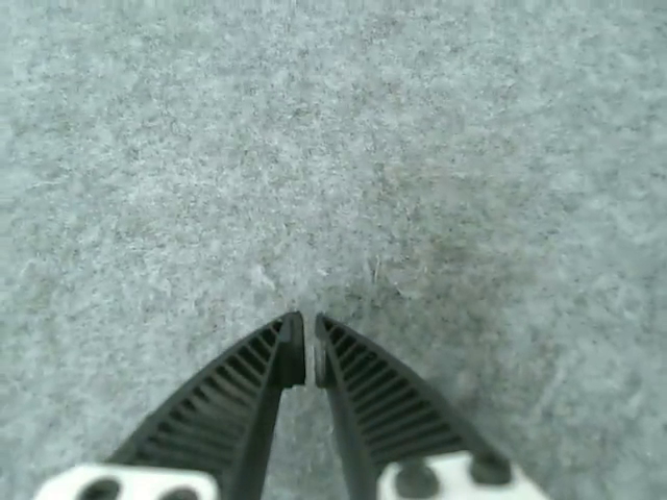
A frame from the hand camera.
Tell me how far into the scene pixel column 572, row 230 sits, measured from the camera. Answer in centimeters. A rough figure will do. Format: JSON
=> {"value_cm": 18}
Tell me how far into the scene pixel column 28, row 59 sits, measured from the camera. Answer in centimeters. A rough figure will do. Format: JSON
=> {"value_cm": 22}
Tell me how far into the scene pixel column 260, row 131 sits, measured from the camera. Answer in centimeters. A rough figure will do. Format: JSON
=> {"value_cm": 20}
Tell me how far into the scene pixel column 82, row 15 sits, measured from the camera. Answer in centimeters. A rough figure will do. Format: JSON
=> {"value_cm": 23}
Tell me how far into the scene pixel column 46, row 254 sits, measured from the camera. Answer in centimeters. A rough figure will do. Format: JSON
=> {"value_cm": 18}
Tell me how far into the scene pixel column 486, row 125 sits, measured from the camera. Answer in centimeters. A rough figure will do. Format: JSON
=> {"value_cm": 20}
